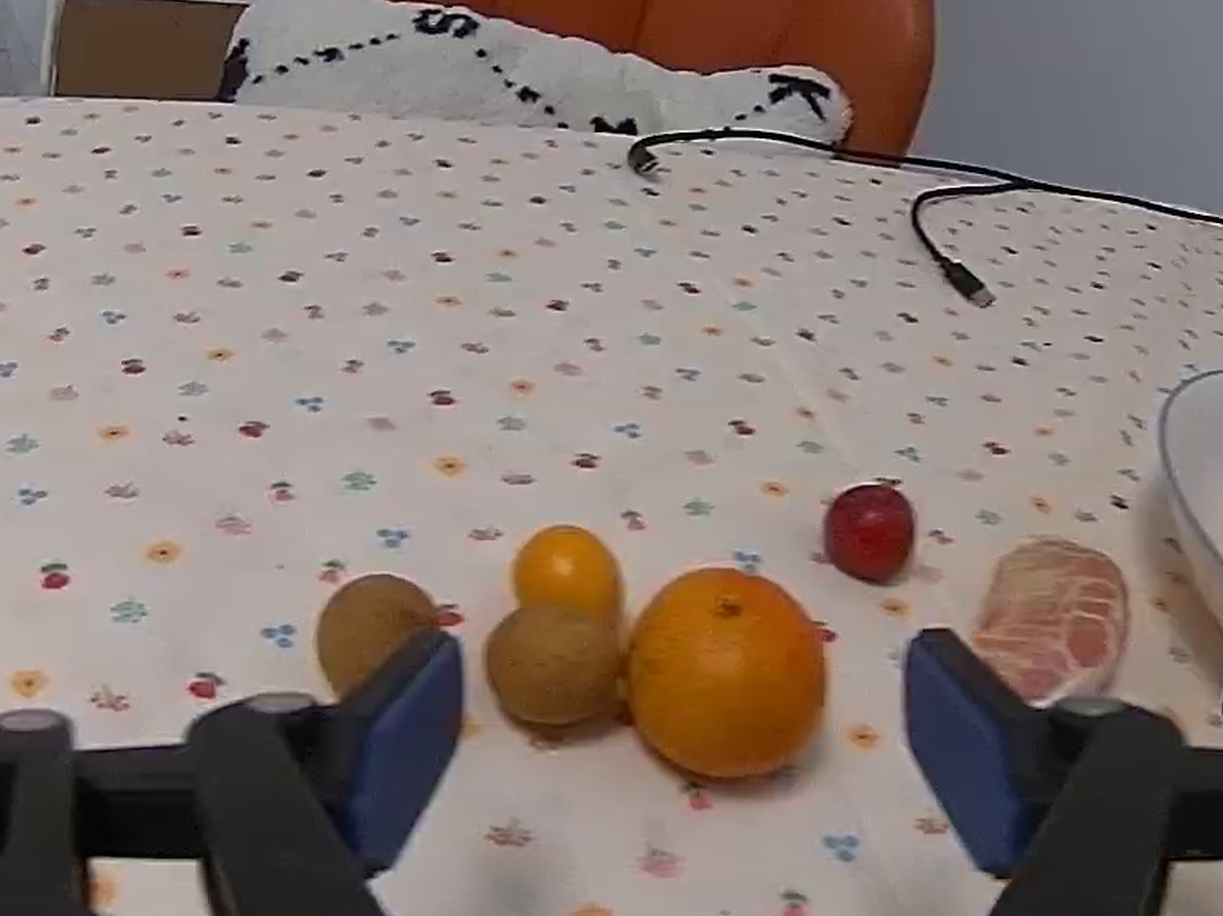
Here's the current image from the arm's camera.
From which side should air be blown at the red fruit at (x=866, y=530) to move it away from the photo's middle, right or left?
left
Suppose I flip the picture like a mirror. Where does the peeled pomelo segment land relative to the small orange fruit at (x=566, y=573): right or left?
left
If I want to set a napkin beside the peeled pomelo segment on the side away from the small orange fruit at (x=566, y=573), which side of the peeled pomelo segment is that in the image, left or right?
right
